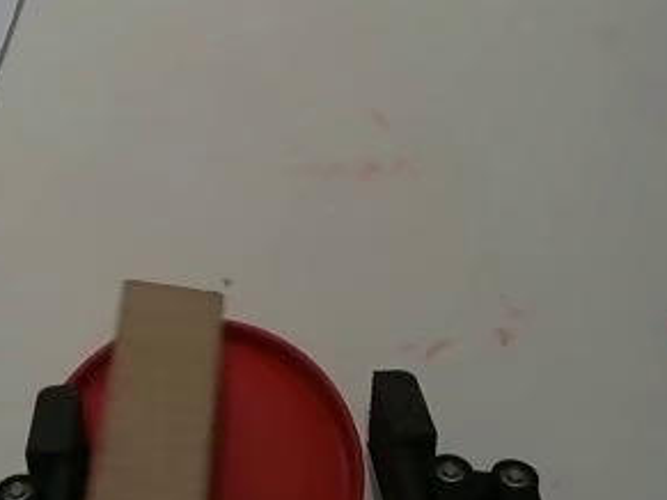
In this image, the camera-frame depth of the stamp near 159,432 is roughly 0.16m.
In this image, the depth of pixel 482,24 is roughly 0.25m.
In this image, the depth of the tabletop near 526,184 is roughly 0.23m.
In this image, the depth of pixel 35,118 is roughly 0.22m.
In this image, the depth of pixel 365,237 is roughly 0.22m.
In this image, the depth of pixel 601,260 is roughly 0.23m.
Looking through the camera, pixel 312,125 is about 0.23m away.
